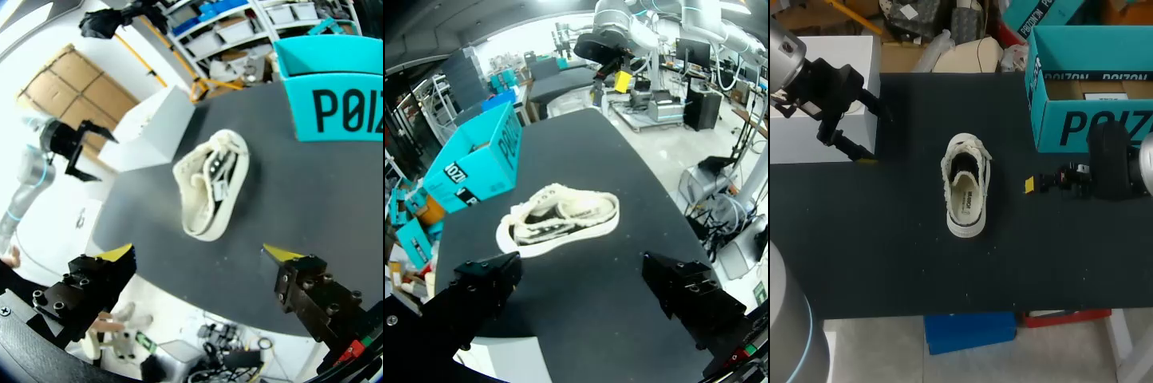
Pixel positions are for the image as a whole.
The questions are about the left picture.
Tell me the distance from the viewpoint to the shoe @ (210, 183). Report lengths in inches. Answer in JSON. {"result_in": 11.5}
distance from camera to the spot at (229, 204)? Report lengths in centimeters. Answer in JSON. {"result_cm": 30.2}
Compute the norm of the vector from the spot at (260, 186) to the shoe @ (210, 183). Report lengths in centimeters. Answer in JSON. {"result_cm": 10.7}
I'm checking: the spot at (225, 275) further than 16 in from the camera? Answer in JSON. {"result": false}
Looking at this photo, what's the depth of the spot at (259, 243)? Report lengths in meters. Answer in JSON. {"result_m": 0.268}
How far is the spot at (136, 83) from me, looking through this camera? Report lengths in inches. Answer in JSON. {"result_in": 66.7}
